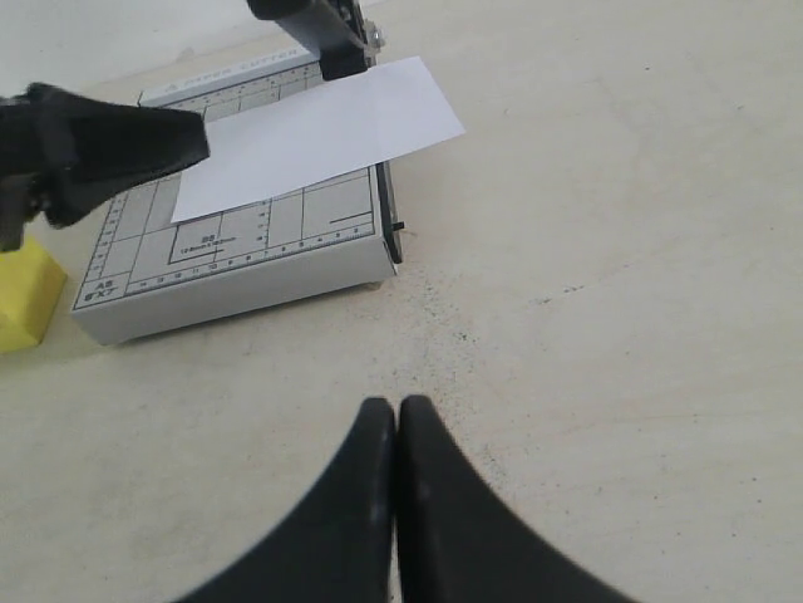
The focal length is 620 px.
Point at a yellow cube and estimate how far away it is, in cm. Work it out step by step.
Position in the image: (31, 279)
Opposite edges: (32, 239), (32, 346)
Apparent size = 346 - 239 = 107 px
True size ≈ 6.9 cm
Distance = focal length × true size / apparent size = 620 × 6.9 / 107 = 40.0 cm
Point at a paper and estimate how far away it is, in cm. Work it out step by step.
Position in the image: (355, 122)
Opposite edges: (181, 180), (441, 93)
Apparent size = √((441 - 181)² + (180 - 93)²) = 274 px
True size ≈ 17.6 cm
Distance = focal length × true size / apparent size = 620 × 17.6 / 274 = 39.8 cm
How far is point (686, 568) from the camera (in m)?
0.216
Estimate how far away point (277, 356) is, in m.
0.330
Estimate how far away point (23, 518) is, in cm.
30.4
